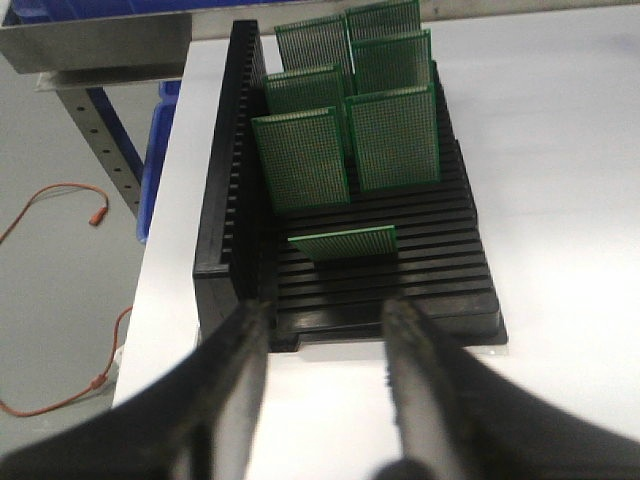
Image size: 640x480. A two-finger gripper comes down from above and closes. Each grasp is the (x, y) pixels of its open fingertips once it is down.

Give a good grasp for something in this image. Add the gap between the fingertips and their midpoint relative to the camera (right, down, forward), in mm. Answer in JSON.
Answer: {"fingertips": [[346, 229], [348, 275]], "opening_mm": 34, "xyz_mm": [16, 21, 302]}

